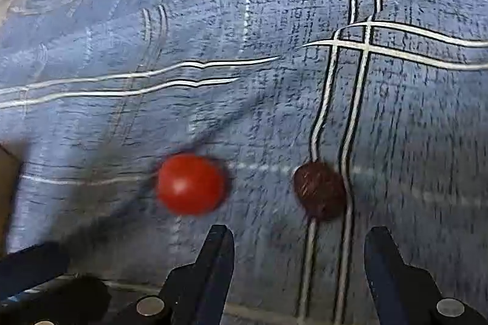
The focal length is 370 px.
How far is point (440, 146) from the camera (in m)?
0.16
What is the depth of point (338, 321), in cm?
13.7
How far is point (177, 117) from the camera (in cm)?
21.1
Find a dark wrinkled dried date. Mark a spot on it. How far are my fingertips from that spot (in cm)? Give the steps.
Where the fingertips would meet: at (299, 240), depth ≈ 12.9 cm
Dark wrinkled dried date: at (320, 191), depth ≈ 15.6 cm
Ahead = object depth − fingertip depth = 15.6 − 12.9 = 2.7 cm
Right of the fingertips ≈ 0.9 cm
Down from the fingertips ≈ -1.4 cm
Total distance = √(ahead² + right² + down²) = √(2.7² + 0.9² + (-1.4)²) = 3.2 cm
